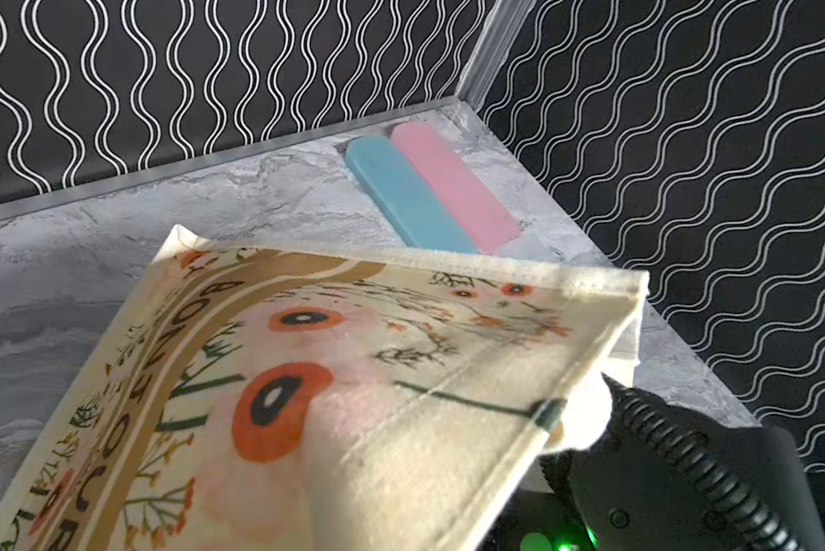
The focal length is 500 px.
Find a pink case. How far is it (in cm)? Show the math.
Location: (457, 186)
Opposite edges: (406, 122), (504, 243)
Size in the image = sqrt((504 - 406)^2 + (243 - 122)^2) = 156 px
Real size ≈ 21.3 cm
Depth = focal length * real size / size in the image = 500 * 21.3 / 156 = 68.3 cm
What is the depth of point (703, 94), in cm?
58.7
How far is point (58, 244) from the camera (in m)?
0.482
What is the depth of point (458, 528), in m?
0.090
